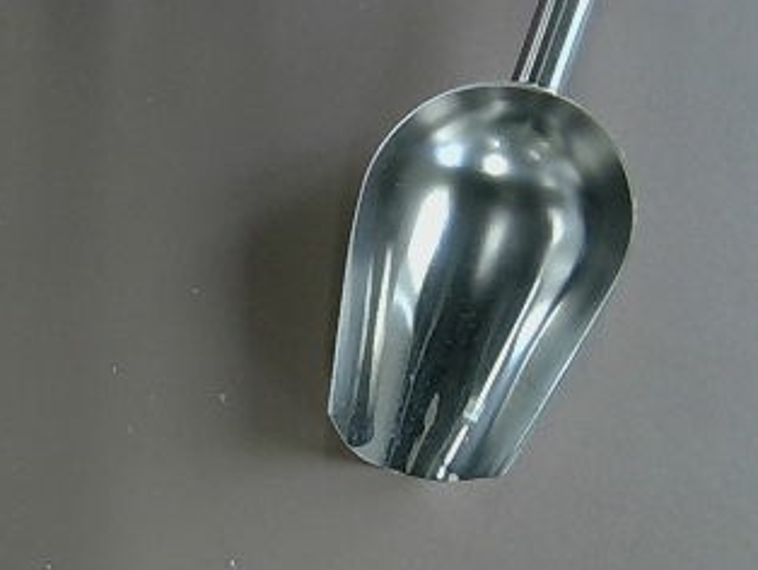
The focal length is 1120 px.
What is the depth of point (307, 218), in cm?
43.5
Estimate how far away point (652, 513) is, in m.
0.427
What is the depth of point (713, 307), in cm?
43.1
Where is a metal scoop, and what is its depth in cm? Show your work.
Location: (496, 196)
Opposite edges: (421, 106), (631, 211)
Span in the image = sqrt((631 - 421)**2 + (211 - 106)**2) = 235 px
True span ~ 8.2 cm
Depth = focal length * true span / span in the image = 1120 * 8.2 / 235 = 39.1 cm
